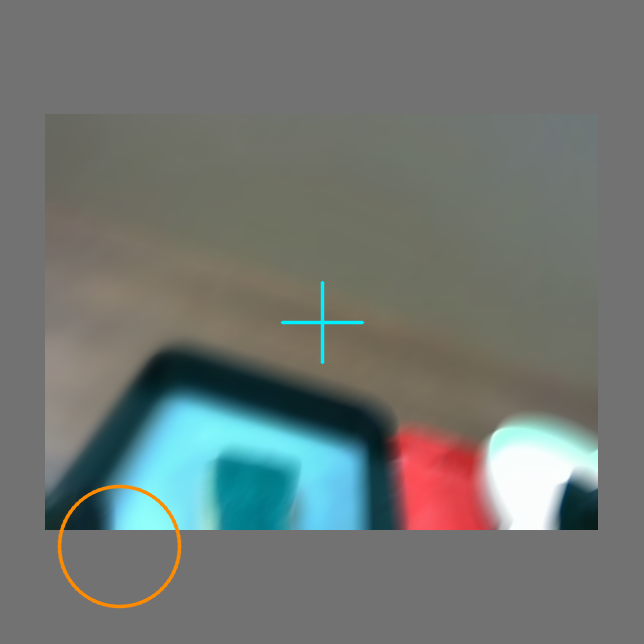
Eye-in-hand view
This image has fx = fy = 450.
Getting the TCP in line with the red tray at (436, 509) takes 8.1 centimetres to the right and 19.4 centimetres down.
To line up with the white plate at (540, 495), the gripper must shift right.
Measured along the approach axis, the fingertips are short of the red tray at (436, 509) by 18.3 centimetres.
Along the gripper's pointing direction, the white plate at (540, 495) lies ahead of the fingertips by 21.8 centimetres.
